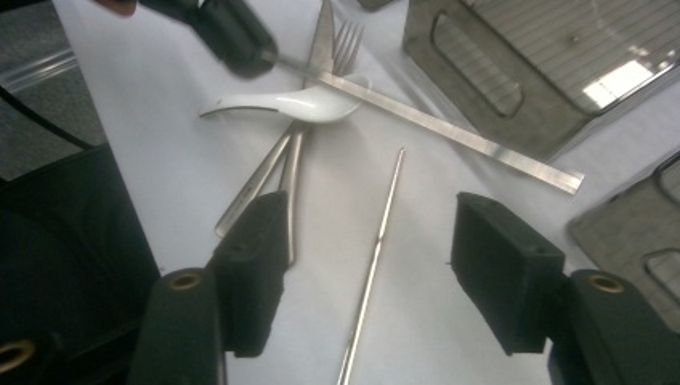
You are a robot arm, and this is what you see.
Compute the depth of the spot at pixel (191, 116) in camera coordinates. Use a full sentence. The distance from the camera to the spot at pixel (191, 116) is 271 mm.
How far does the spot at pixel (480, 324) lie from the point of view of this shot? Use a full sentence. The distance between the lens and the spot at pixel (480, 324) is 209 mm.
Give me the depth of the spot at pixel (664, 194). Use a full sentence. The depth at the spot at pixel (664, 194) is 160 mm.
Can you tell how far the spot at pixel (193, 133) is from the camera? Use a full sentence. The estimated depth of the spot at pixel (193, 133) from the camera is 265 mm.
